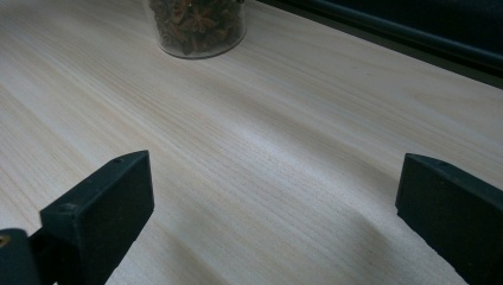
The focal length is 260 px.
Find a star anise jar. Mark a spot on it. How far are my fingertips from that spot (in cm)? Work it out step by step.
Where the fingertips would meet: pixel (271, 157), depth ≈ 11.2 cm
Star anise jar: pixel (199, 25), depth ≈ 15.4 cm
Forward = object depth − fingertip depth = 15.4 − 11.2 = 4.2 cm
Right of the fingertips ≈ -4.0 cm
Down from the fingertips ≈ -7.7 cm
Distance = √(forward² + right² + down²) = √(4.2² + (-4.0)² + (-7.7)²) = 9.6 cm
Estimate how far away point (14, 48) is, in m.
0.184
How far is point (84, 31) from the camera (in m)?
0.193
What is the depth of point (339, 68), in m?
0.159
